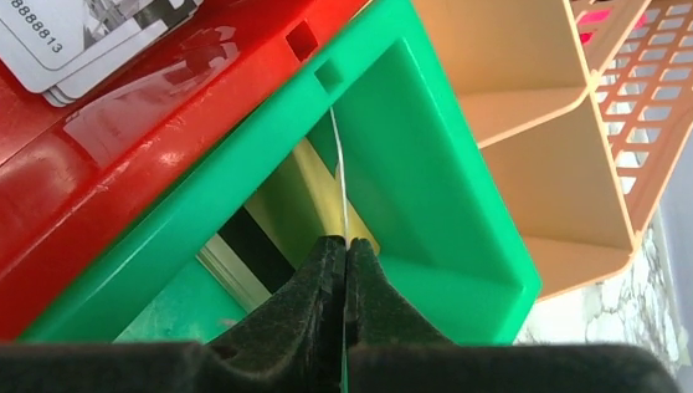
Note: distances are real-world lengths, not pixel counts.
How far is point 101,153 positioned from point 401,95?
0.270 feet

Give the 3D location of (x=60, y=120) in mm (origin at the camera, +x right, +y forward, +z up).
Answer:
(-79, 151, 21)

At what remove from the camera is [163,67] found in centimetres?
13.8

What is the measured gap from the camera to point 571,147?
205mm

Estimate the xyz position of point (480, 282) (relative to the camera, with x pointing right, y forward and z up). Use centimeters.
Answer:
(4.9, 19.6, -3.1)

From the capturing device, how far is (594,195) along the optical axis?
0.709 ft

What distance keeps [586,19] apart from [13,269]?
0.237 m

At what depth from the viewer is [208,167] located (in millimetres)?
106

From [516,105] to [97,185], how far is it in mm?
153

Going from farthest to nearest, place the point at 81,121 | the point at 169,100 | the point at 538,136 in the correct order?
the point at 538,136, the point at 81,121, the point at 169,100

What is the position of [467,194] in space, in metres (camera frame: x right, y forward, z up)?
(0.038, 0.169, 0.001)

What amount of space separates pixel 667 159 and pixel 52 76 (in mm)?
260

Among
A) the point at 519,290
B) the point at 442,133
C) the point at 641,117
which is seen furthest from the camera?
the point at 641,117

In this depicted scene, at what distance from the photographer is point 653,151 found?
263 mm

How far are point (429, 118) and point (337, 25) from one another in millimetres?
43

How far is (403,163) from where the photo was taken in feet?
0.581

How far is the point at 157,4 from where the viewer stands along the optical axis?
0.522ft

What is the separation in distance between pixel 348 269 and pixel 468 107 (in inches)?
4.78

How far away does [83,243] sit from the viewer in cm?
9.3

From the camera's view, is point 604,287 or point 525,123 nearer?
point 525,123

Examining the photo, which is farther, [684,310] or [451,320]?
[684,310]

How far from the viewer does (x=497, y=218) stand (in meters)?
0.175

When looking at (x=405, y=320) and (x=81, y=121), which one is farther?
(x=81, y=121)
